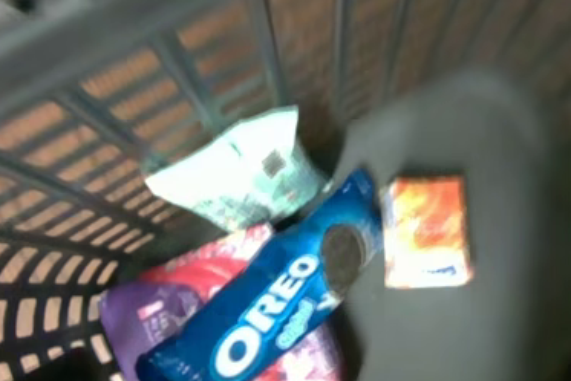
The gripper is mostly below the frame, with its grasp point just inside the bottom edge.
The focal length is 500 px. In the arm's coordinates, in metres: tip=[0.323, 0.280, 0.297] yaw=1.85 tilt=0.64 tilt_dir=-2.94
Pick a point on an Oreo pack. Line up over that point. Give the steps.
Oreo pack: pixel (277, 300)
Where the gripper would land: (303, 319)
Offset right in the picture ≈ -0.016 m
Offset up in the picture ≈ 0.011 m
Picture right, in the arm's axes = (cos(yaw), sin(yaw)) = (cos(1.85), sin(1.85)) = (-0.276, 0.961)
Picture up, in the arm's axes = (-sin(yaw), cos(yaw)) = (-0.961, -0.276)
Move = offset right * picture right + offset up * picture up = -0.016 * (-0.276, 0.961) + 0.011 * (-0.961, -0.276) = (-0.006, -0.018) m
Goal = tip + move = (0.323, 0.280) + (-0.006, -0.018) = (0.317, 0.262) m
Distance to move = sqrt((-0.006)^2 + (-0.018)^2) = 0.019 m
Lined up already (within 0.02 m)? 0.019 < 0.02, so yes
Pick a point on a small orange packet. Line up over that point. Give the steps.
Small orange packet: pixel (426, 244)
Where the gripper would land: (303, 319)
Offset right in the picture ≈ 0.084 m
Offset up in the picture ≈ 0.051 m
Picture right, in the arm's axes = (cos(yaw), sin(yaw)) = (cos(1.85), sin(1.85)) = (-0.276, 0.961)
Picture up, in the arm's axes = (-sin(yaw), cos(yaw)) = (-0.961, -0.276)
Move = offset right * picture right + offset up * picture up = 0.084 * (-0.276, 0.961) + 0.051 * (-0.961, -0.276) = (-0.072, 0.067) m
Goal = tip + move = (0.323, 0.280) + (-0.072, 0.067) = (0.251, 0.347) m
Distance to move = sqrt((-0.072)^2 + 0.067^2) = 0.098 m
Lined up already (within 0.02 m)? 0.098 >= 0.02, so no
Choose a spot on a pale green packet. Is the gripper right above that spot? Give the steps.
Pale green packet: pixel (247, 181)
Where the gripper would land: (303, 319)
Offset right in the picture ≈ -0.033 m
Offset up in the picture ≈ 0.075 m
Picture right, in the arm's axes = (cos(yaw), sin(yaw)) = (cos(1.85), sin(1.85)) = (-0.276, 0.961)
Picture up, in the arm's axes = (-sin(yaw), cos(yaw)) = (-0.961, -0.276)
Move = offset right * picture right + offset up * picture up = -0.033 * (-0.276, 0.961) + 0.075 * (-0.961, -0.276) = (-0.063, -0.052) m
Goal = tip + move = (0.323, 0.280) + (-0.063, -0.052) = (0.260, 0.228) m
Distance to move = sqrt((-0.063)^2 + (-0.052)^2) = 0.082 m
Lined up (within 0.02 m)? 0.082 >= 0.02, so no
